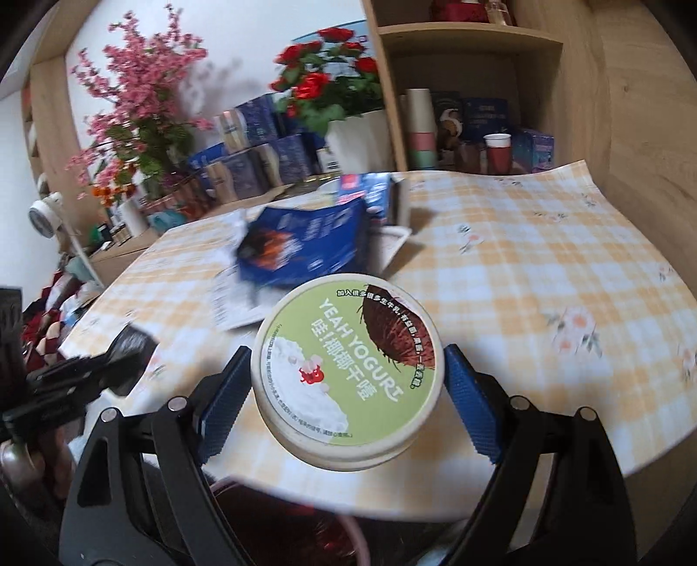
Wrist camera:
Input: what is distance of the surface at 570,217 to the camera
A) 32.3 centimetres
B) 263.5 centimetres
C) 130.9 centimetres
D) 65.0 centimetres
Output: A
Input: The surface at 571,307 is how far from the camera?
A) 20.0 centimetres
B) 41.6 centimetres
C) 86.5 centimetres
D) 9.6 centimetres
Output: A
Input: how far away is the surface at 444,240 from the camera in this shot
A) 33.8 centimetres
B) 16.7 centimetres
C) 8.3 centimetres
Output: A
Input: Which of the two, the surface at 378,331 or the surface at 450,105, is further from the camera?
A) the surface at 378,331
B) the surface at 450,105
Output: B
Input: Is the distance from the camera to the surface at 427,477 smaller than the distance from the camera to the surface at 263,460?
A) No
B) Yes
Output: B
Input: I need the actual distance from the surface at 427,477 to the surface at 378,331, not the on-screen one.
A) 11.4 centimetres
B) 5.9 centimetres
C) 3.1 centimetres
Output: A
